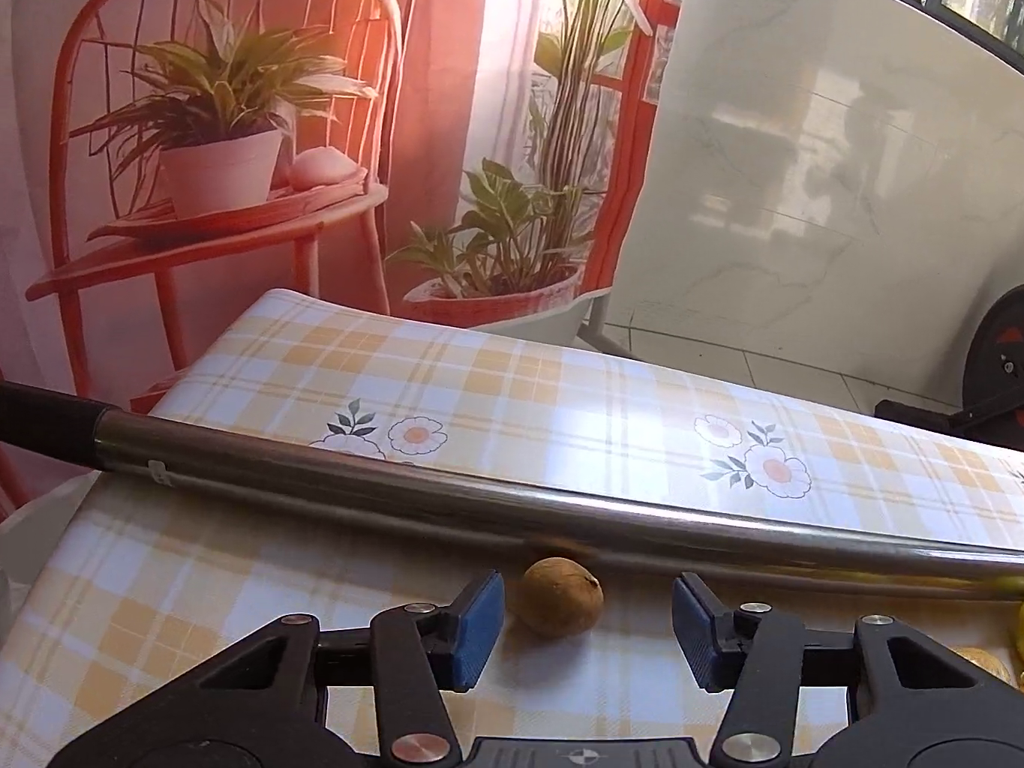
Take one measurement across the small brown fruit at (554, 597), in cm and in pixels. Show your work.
True size ≈ 2.8 cm
Endpoints: (553, 556), (556, 639)
Size in pixels = sqrt((556 - 553)^2 + (639 - 556)^2) = 83 px
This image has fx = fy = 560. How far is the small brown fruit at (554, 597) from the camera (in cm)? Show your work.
Distance from the camera = focal length * true size / size in pixels = 560 * 2.8 / 83 = 18.9 cm
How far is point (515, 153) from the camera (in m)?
0.73
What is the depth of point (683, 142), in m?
1.04
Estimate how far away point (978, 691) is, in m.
0.06
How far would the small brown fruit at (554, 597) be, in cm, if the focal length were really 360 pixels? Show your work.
Distance from the camera = focal length * true size / size in pixels = 360 * 2.8 / 83 = 12.1 cm
